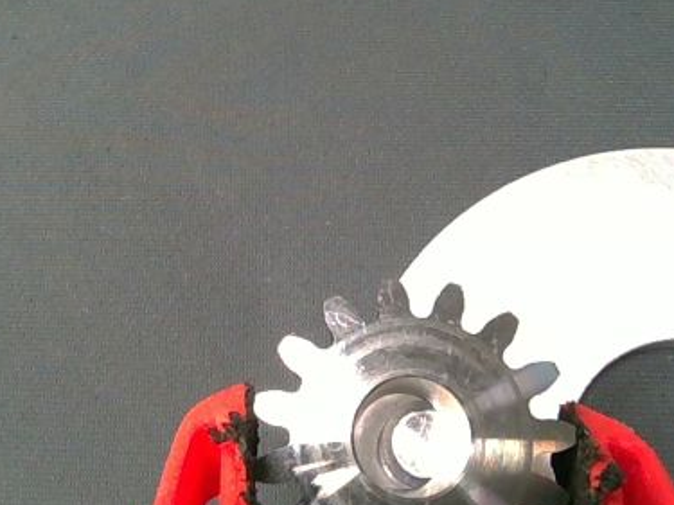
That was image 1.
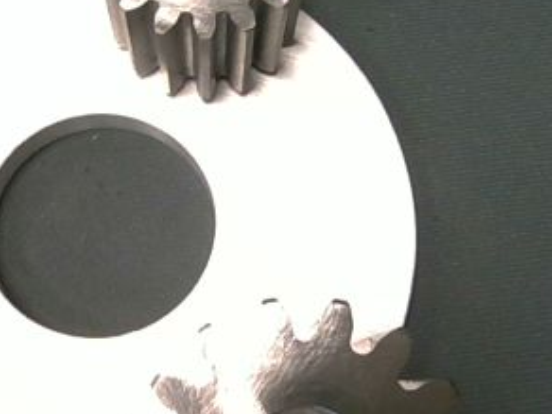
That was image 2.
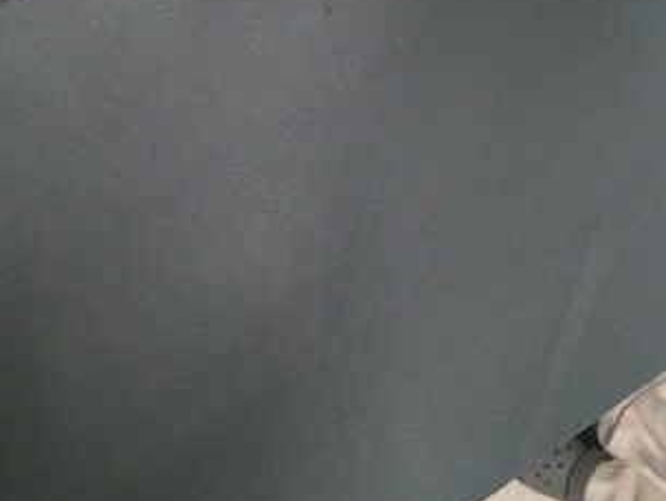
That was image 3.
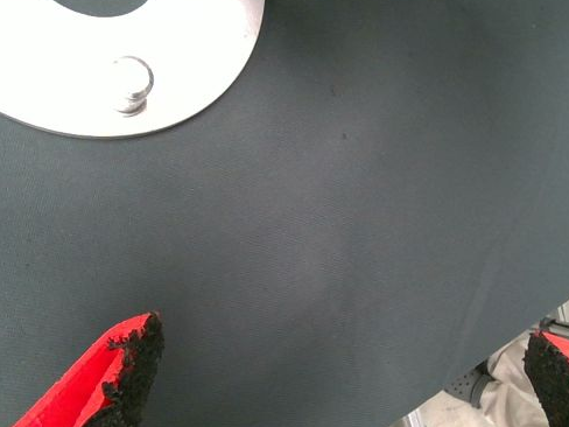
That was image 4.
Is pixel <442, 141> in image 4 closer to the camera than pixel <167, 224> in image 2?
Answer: No
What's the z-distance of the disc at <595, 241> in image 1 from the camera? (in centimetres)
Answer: 14.4
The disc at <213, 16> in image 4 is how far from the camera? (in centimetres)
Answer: 18.2
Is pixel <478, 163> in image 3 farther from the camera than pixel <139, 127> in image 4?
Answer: Yes
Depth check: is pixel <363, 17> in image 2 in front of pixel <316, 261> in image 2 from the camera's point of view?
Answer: No
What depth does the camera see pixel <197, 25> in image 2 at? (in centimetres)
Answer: 13.7
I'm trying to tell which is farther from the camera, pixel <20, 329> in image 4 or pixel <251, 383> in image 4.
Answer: pixel <251, 383> in image 4
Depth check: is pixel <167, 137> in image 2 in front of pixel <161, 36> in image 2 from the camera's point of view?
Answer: No
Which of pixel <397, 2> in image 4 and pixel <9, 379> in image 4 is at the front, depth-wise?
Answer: pixel <9, 379> in image 4
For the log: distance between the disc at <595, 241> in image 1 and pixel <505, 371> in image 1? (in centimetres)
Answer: 6.4
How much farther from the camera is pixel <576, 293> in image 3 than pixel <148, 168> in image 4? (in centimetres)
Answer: 9.3
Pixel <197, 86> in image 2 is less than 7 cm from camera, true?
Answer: No
